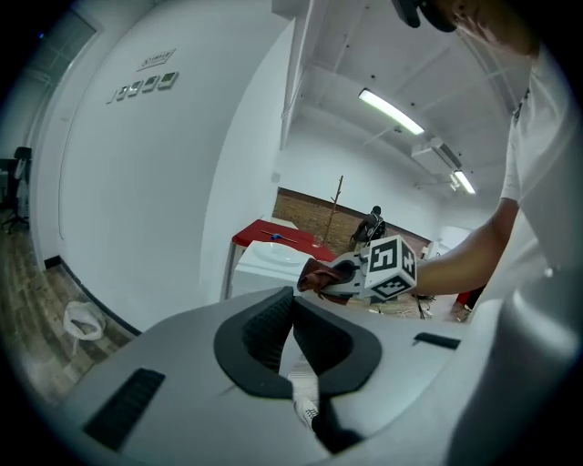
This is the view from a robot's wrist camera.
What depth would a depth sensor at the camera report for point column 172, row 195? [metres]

Approximately 0.4 m

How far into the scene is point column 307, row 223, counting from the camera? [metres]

Approximately 3.1 m

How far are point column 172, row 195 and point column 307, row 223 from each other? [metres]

Approximately 2.9 m

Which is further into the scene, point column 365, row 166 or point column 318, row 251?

Point column 365, row 166

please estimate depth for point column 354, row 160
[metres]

Approximately 2.9 m

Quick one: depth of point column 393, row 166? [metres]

Approximately 3.0 m

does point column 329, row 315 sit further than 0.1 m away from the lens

No

